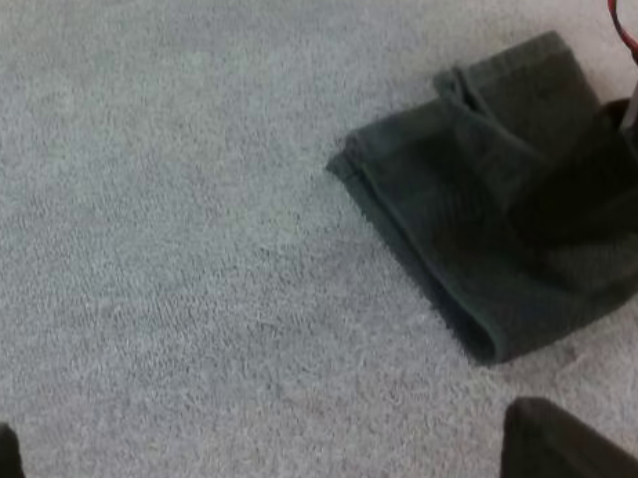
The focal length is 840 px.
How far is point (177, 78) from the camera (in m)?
0.440
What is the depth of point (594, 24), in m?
0.483
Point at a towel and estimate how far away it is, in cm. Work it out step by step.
Location: (438, 171)
Edges: (437, 90), (591, 322)
Apparent span = √((591 - 437)² + (322 - 90)²) = 278 px
Actual span ≈ 14.2 cm
Distance = focal length · actual span / apparent span = 840 · 14.2 / 278 = 42.9 cm
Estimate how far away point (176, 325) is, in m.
0.369
